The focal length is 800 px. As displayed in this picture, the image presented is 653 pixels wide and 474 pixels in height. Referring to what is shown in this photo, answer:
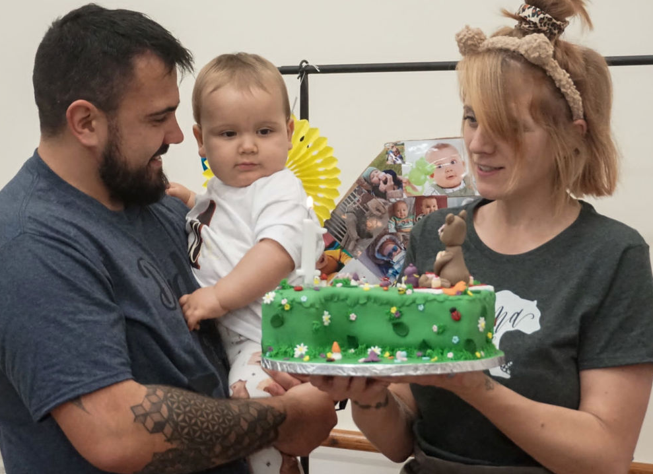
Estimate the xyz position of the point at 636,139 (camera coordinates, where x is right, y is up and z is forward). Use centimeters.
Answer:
(103, 32, 268)

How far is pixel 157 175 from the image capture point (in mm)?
1566

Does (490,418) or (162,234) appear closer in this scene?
(490,418)

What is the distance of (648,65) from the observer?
106 inches

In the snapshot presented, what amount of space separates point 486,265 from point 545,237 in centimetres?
12

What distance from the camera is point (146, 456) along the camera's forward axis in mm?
1313

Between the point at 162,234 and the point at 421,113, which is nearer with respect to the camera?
the point at 162,234

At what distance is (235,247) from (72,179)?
1.21 feet

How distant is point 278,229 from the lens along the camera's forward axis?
1601 mm

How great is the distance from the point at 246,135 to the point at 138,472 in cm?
72

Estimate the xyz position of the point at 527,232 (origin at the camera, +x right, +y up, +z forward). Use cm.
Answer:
(37, 1, 148)

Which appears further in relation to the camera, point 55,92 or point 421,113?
point 421,113

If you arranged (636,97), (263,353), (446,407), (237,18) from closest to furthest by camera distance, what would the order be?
(263,353) < (446,407) < (636,97) < (237,18)

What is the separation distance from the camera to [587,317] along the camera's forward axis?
1352 millimetres

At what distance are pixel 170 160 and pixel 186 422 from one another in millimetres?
2054

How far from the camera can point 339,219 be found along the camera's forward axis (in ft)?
6.93

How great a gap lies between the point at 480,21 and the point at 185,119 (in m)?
1.23

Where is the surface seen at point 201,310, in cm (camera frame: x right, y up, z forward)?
(-24, -14, 153)

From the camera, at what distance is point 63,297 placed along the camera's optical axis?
4.25ft

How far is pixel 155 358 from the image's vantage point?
1431 mm

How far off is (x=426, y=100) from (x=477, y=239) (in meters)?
1.48

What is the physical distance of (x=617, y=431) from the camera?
1.33m

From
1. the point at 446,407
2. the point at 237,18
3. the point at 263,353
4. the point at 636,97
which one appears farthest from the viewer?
the point at 237,18
